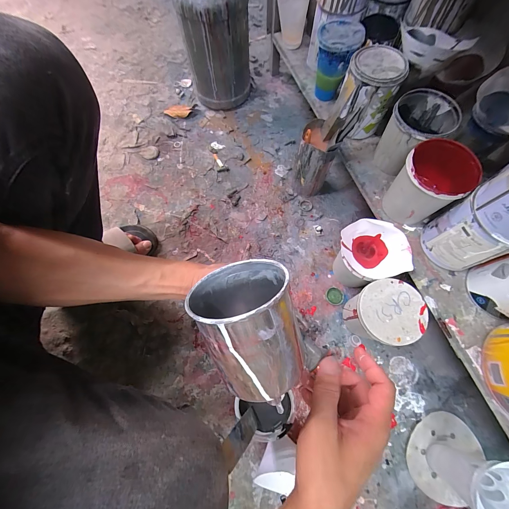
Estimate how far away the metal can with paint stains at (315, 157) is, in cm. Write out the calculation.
Edges: (323, 120), (303, 196)
True size ≈ 18.8 cm
Apparent size = √((323 - 303)² + (196 - 120)²) = 79 px
Focal length ≈ 250 px
Distance from the camera = focal length · true size / apparent size = 250 · 18.8 / 79 = 59.5 cm
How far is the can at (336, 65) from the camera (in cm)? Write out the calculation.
Edges: (335, 20), (331, 100)
True size ≈ 17.9 cm
Apparent size = √((335 - 331)² + (100 - 20)²) = 80 px
Distance from the camera = focal length · true size / apparent size = 250 · 17.9 / 80 = 55.9 cm
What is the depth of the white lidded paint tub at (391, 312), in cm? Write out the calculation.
Edges: (342, 312), (428, 312)
True size ≈ 17.1 cm
Apparent size = 428 - 342 = 86 px
Distance from the camera = focal length · true size / apparent size = 250 · 17.1 / 86 = 49.7 cm
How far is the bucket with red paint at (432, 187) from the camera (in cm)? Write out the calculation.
Edges: (382, 214), (477, 159)
True size ≈ 20.0 cm
Apparent size = √((477 - 382)² + (214 - 159)²) = 110 px
Distance from the camera = focal length · true size / apparent size = 250 · 20.0 / 110 = 45.5 cm
